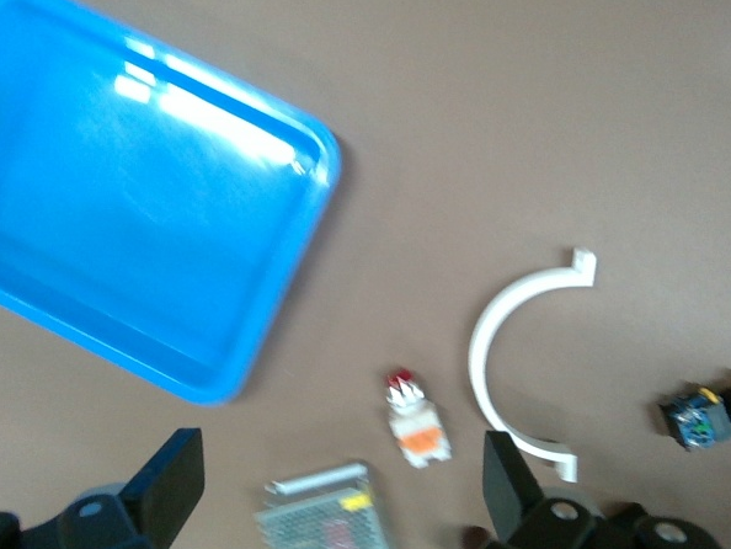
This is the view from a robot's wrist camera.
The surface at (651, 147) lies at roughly 38.7 cm from the camera.
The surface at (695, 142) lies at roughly 38.3 cm from the camera.
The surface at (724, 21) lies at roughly 37.0 cm from the camera.
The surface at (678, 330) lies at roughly 40.1 cm from the camera.
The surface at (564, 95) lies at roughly 38.8 cm from the camera.
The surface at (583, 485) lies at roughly 42.4 cm from the camera.
